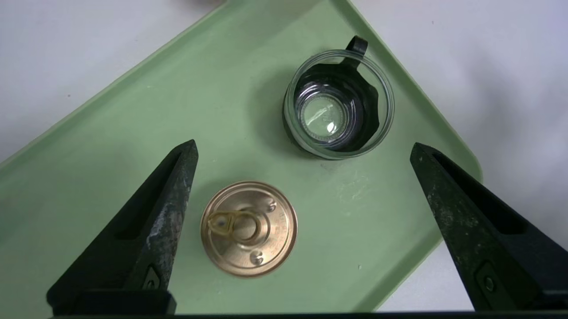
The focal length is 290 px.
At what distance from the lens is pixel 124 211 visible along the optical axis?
82 mm

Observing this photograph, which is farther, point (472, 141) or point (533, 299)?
point (472, 141)

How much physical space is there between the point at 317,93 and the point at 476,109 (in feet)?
0.518

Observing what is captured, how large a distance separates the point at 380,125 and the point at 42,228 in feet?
0.840

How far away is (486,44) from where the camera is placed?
0.907 ft

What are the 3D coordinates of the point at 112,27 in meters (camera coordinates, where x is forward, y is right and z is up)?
(0.228, -0.137, 0.108)

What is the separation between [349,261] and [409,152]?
10.9 cm

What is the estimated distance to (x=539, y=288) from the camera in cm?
6.3

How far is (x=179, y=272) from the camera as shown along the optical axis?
21.8 centimetres

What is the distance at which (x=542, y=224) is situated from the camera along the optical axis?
270 mm

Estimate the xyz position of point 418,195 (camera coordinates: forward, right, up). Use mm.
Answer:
(252, 119, -30)

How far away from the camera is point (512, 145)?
27.2cm

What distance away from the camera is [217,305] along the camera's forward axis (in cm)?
22.0

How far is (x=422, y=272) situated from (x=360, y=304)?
2.50 inches

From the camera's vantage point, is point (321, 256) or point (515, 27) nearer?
point (321, 256)

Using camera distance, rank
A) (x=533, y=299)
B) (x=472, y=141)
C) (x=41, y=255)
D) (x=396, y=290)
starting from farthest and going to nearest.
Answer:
(x=472, y=141) → (x=396, y=290) → (x=41, y=255) → (x=533, y=299)

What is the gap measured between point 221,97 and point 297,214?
114 millimetres

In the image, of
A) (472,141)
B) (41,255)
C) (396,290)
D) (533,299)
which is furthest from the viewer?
(472,141)

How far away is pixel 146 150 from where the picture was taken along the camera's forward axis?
222 mm

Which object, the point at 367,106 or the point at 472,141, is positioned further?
the point at 472,141

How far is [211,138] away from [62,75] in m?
0.124

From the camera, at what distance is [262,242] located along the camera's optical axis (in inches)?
7.71

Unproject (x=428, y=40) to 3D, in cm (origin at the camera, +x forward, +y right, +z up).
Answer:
(26.8, 13.7, 11.4)
